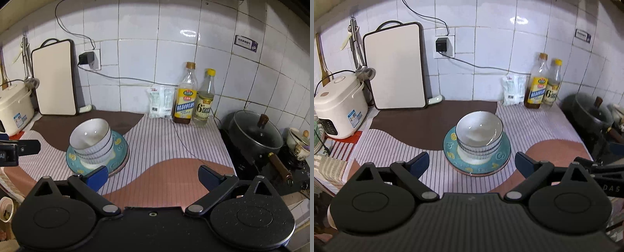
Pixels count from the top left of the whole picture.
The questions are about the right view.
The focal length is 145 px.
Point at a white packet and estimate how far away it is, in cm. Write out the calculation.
Location: (513, 90)
Edge pixels: (514, 74), (514, 104)
Size in pixels = 104 - 74 = 30 px
Physical size: about 13.4 cm
Depth = focal length * physical size / size in pixels = 145 * 13.4 / 30 = 64.8 cm
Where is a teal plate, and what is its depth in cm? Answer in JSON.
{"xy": [500, 158], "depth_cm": 40.6}
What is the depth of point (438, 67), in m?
0.573
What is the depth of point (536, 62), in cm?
56.1
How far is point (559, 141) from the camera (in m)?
0.492
